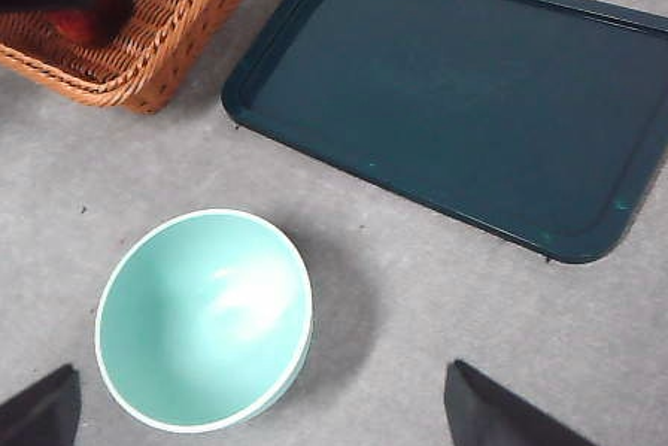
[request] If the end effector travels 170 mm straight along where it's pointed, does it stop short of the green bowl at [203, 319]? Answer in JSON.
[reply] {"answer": true}
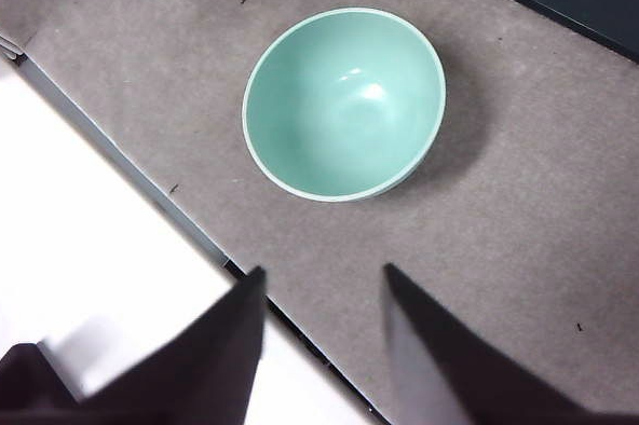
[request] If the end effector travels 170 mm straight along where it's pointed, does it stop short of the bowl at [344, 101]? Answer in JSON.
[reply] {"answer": true}
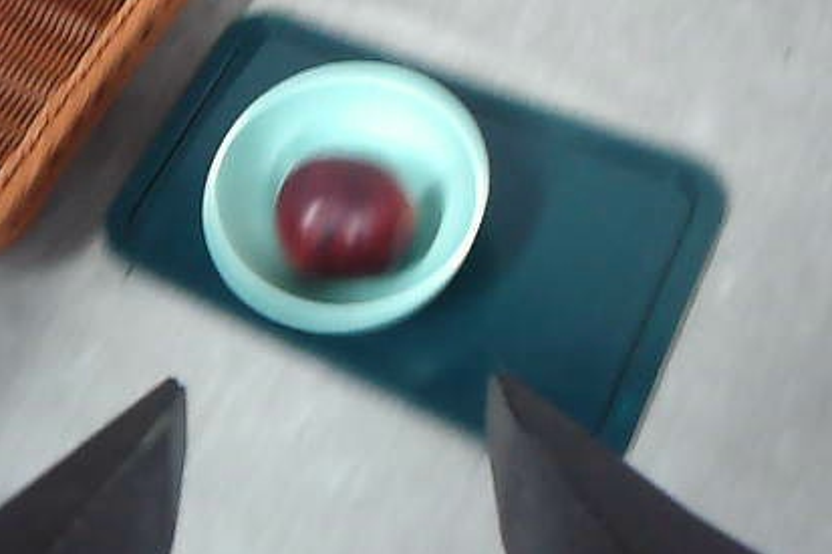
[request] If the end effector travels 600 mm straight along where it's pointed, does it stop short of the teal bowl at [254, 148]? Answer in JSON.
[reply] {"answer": false}
